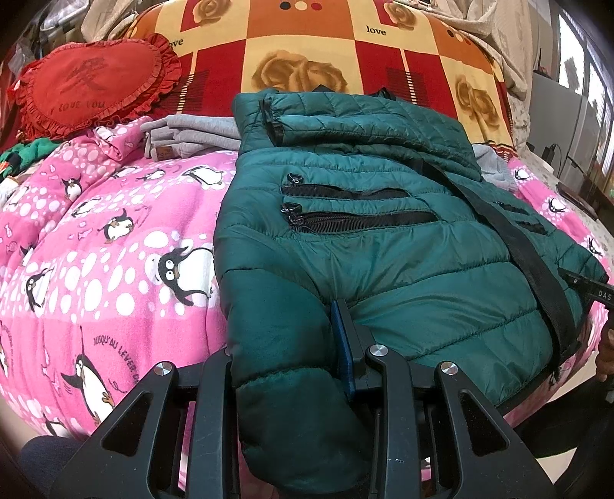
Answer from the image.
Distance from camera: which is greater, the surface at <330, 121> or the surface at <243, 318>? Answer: The surface at <330, 121>.
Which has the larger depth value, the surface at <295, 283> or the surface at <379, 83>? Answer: The surface at <379, 83>.
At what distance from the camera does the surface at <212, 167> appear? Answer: 270 mm.
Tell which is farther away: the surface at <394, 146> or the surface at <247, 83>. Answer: The surface at <247, 83>.
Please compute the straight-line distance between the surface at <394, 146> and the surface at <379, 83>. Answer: 300 mm.
